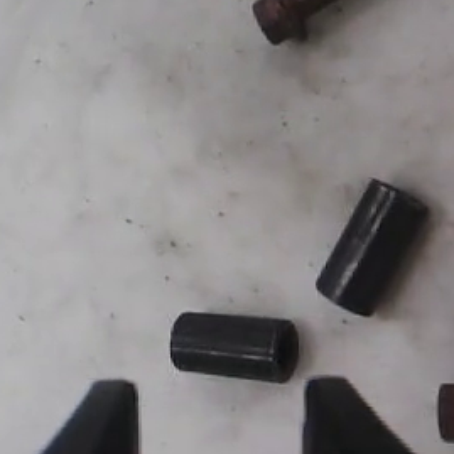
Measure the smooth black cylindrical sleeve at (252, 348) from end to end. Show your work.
Real size ≈ 3.7 cm
Edge pixels: (170, 342), (298, 352)
Size in the image = √((298 - 170)² + (352 - 342)²) = 128 px
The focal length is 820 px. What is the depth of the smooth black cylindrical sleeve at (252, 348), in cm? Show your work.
Distance from the camera = focal length · real size / size in the image = 820 · 3.7 / 128 = 23.7 cm
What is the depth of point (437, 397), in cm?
20.6
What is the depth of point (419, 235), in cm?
22.3
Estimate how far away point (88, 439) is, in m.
0.095
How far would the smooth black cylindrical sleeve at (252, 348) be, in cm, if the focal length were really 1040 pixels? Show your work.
Distance from the camera = focal length · real size / size in the image = 1040 · 3.7 / 128 = 30.1 cm
